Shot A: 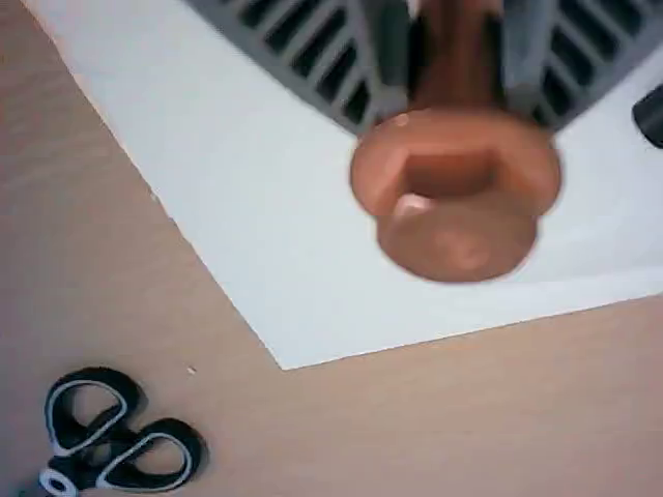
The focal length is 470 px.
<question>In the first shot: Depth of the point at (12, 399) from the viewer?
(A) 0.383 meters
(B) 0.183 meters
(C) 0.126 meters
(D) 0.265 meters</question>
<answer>(D)</answer>
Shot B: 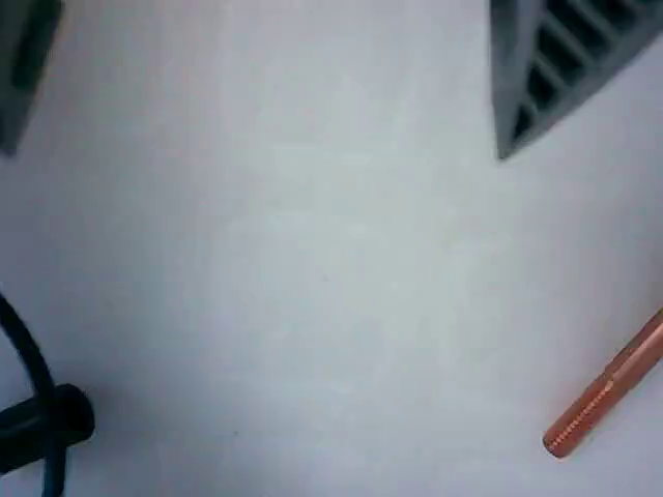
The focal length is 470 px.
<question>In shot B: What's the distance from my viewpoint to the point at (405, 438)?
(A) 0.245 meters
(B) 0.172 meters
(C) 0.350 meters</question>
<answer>(A)</answer>
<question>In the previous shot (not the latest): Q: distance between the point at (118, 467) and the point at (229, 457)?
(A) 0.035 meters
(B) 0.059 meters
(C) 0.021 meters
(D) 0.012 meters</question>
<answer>(B)</answer>
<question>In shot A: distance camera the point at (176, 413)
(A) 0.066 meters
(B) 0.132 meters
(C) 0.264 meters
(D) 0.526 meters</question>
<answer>(C)</answer>
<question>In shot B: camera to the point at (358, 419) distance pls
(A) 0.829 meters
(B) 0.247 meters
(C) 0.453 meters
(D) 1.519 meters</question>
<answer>(B)</answer>
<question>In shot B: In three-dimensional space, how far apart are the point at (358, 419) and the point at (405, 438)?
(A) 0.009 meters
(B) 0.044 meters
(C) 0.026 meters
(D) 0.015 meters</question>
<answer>(C)</answer>
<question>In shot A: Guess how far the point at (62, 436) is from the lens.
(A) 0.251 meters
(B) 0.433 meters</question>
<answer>(A)</answer>
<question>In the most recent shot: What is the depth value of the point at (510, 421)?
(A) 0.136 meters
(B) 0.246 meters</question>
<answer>(B)</answer>
